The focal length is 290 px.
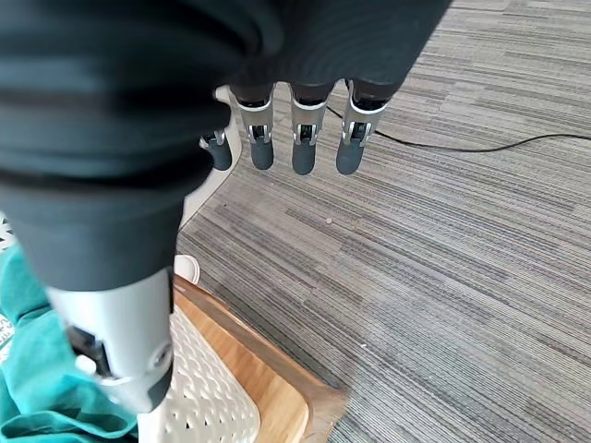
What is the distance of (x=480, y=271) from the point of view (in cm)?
59.5

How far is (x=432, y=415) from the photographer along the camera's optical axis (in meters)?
0.501

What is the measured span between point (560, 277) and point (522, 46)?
0.729 metres

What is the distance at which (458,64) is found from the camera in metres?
0.882

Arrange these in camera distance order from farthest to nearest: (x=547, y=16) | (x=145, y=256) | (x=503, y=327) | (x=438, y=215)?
(x=547, y=16) → (x=438, y=215) → (x=503, y=327) → (x=145, y=256)

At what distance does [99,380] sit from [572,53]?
1.245m

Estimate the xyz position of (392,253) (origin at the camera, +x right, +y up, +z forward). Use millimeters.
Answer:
(254, -41, 661)

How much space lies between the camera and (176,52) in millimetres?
48

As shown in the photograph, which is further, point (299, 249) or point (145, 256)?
point (299, 249)

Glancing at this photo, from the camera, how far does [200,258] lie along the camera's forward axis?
0.802 m

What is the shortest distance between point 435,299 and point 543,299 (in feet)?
0.607

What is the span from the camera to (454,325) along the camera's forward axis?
559 millimetres

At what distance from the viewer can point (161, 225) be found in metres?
0.064

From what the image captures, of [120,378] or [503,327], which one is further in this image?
[503,327]

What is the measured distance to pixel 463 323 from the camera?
0.557 meters

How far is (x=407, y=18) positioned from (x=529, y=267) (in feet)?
2.296

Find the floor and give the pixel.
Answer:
(462, 248)

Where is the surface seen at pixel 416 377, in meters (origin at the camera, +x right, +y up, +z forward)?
(0.248, -0.262, 0.536)
